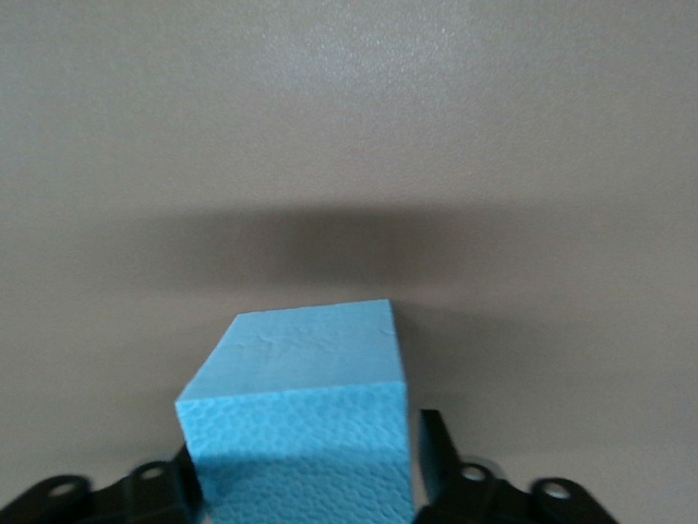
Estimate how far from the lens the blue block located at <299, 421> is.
About 107 millimeters.

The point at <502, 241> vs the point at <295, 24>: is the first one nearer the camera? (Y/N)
N.

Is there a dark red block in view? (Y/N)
N.

